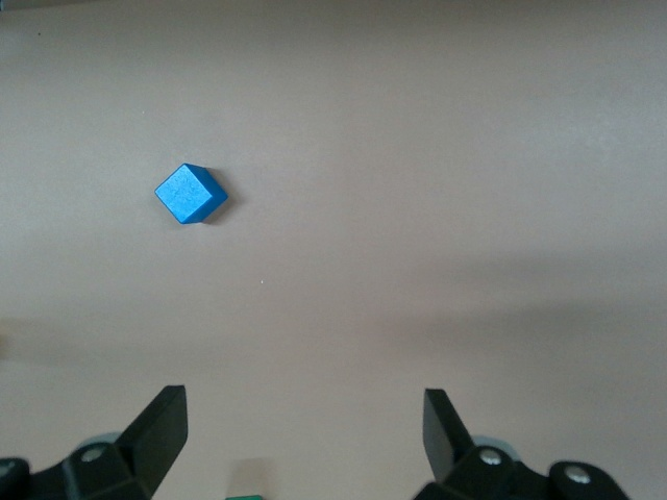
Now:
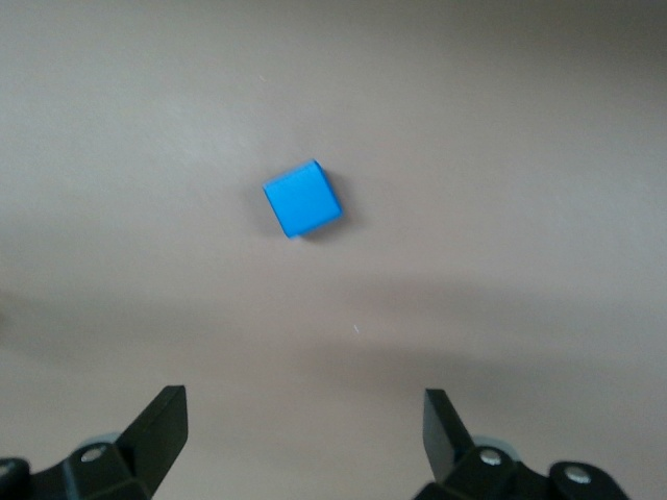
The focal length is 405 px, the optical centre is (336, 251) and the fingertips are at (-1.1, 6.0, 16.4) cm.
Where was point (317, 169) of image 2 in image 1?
[188, 169]
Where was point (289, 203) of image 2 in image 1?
[175, 199]
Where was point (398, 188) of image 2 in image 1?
[264, 168]
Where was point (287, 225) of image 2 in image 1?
[179, 216]
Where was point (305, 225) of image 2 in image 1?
[191, 213]
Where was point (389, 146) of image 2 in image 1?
[248, 138]
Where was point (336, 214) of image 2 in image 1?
[211, 199]
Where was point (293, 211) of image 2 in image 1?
[180, 204]
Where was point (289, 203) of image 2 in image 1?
[175, 198]
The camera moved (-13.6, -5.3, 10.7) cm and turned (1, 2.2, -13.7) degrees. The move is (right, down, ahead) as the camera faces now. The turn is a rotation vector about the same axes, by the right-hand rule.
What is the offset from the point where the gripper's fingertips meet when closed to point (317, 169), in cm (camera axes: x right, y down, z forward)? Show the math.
Match in image 1: (188, 169)
Lens distortion: small
Without the rotation = (188, 169) rotated by (-1, -2.2, 13.7) degrees = (194, 140)
Parallax in x = 194 - 317 = -123 px
Pixels from centre = 194 - 336 = -142 px
Depth = (focal length * move right - pixels from centre * move ahead) / parallax = (405 * (-13.6) - (-142) * 10.7) / (-123) = (-5508 - (-1519.4)) / (-123) = -3988.6 / (-123) = 32.4 cm
Right of the camera = (x - centre x) * depth / focal length = (317 - 336) * 32.4 / 405 = -1.5 cm
Down from the camera = (y - centre y) * depth / focal length = (169 - 251) * 32.4 / 405 = -6.6 cm
Offset = (right, down, depth) - fingertips = (-1.5, -6.6, 32.4) - (-1.1, 6.0, 16.4) = (-0.4, -12.6, 16.0) cm
Between the fingers? no
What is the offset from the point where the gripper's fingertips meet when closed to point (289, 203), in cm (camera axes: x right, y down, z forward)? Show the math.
Match in image 1: (175, 199)
Lens distortion: small
Without the rotation = (175, 199) rotated by (-1, -2.2, 13.7) degrees = (174, 166)
Parallax in x = 174 - 289 = -115 px
Pixels from centre = 174 - 336 = -162 px
Depth = (focal length * move right - pixels from centre * move ahead) / parallax = (405 * (-13.6) - (-162) * 10.7) / (-115) = (-5508 - (-1733.4)) / (-115) = -3774.6 / (-115) = 32.8 cm
Right of the camera = (x - centre x) * depth / focal length = (289 - 336) * 32.8 / 405 = -3.8 cm
Down from the camera = (y - centre y) * depth / focal length = (203 - 251) * 32.8 / 405 = -3.9 cm
Offset = (right, down, depth) - fingertips = (-3.8, -3.9, 32.8) - (-1.1, 6.0, 16.4) = (-2.7, -9.9, 16.4) cm
Between the fingers? no
